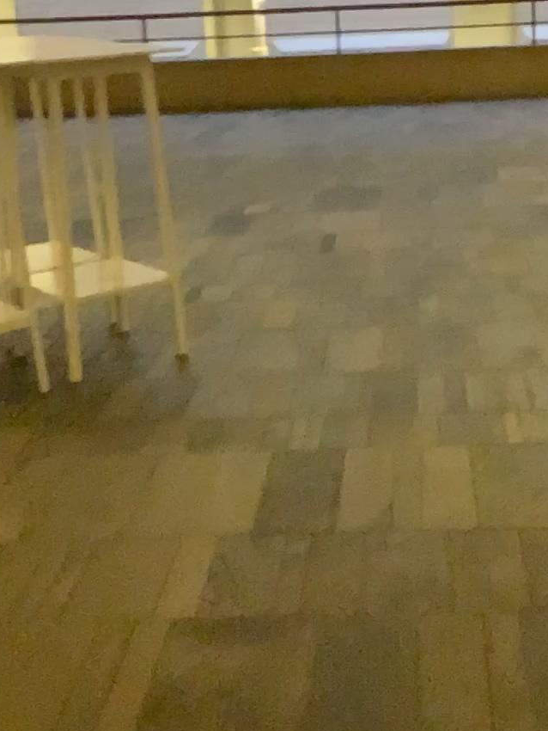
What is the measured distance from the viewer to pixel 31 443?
14.7 feet

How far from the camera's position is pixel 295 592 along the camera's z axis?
338 cm

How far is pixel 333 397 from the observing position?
4.70m

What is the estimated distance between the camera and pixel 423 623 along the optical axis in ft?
10.4

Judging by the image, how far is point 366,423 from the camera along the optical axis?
14.6 feet

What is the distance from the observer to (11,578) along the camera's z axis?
11.7ft
